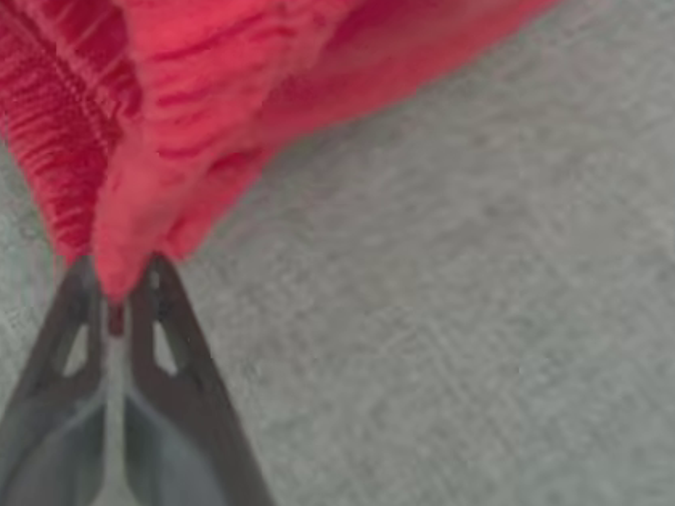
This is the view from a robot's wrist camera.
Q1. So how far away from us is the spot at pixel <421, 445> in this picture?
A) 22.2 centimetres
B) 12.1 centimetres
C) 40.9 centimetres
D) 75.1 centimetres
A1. B

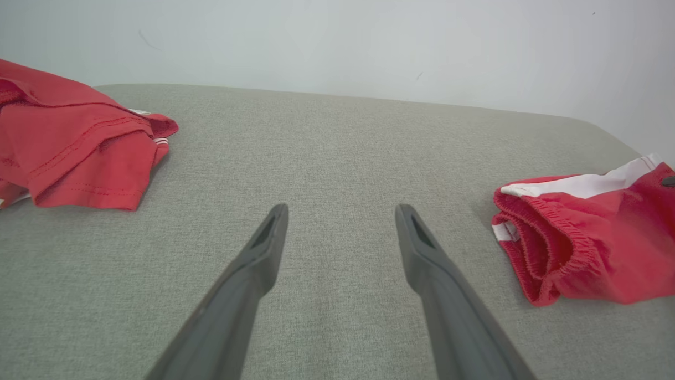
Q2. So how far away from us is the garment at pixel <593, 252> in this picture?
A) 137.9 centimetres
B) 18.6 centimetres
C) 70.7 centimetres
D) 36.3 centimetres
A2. B

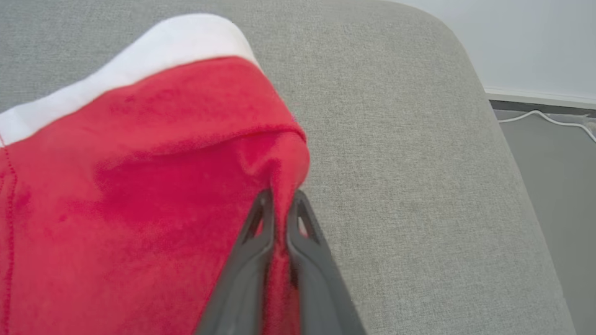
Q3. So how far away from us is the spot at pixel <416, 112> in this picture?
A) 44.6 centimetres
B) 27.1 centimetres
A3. B

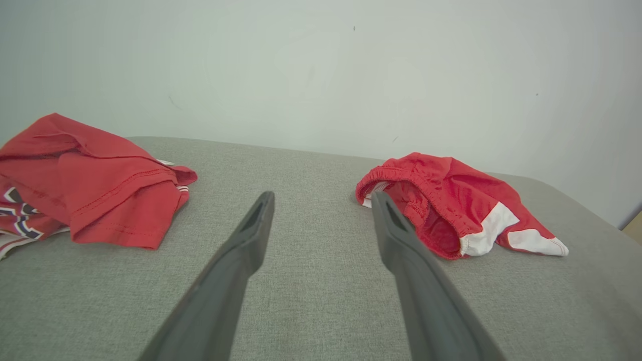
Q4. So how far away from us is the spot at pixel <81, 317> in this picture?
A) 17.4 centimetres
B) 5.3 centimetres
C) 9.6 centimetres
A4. A

